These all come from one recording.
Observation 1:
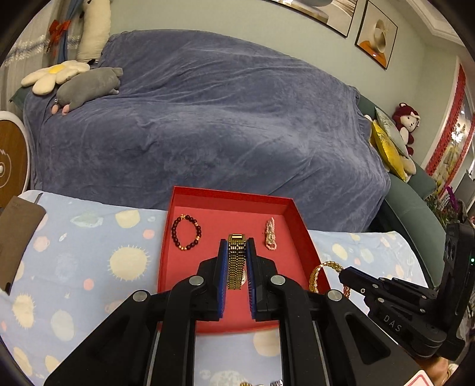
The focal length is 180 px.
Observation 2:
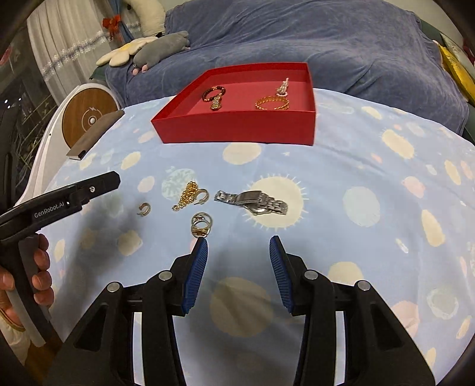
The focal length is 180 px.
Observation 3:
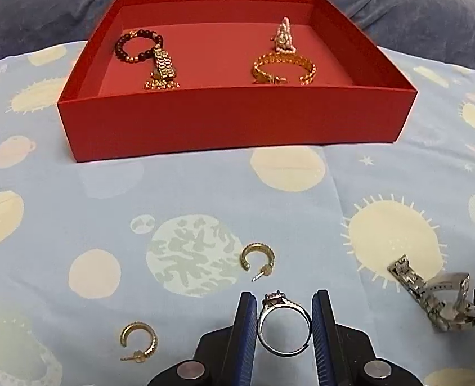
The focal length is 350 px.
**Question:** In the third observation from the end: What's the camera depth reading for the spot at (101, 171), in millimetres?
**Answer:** 633mm

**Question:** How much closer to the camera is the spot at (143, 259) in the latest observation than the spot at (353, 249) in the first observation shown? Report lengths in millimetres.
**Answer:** 207mm

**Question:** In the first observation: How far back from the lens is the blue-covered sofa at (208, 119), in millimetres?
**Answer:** 724mm

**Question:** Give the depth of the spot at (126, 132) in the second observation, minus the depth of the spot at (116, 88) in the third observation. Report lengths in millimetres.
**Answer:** 77mm

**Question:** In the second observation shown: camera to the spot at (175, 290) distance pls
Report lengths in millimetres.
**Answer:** 65mm

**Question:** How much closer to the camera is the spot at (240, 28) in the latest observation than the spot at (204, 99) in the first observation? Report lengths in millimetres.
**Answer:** 494mm

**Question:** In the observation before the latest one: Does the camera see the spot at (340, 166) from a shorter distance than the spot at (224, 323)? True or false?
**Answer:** False

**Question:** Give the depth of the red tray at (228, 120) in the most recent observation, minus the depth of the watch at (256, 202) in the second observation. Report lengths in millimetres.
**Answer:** 42mm

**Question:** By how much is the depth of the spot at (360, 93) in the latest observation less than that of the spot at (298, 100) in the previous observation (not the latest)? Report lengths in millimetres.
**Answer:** 78mm

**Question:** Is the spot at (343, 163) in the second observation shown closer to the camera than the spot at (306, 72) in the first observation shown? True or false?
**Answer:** True

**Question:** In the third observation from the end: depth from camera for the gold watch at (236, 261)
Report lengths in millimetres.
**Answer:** 122mm

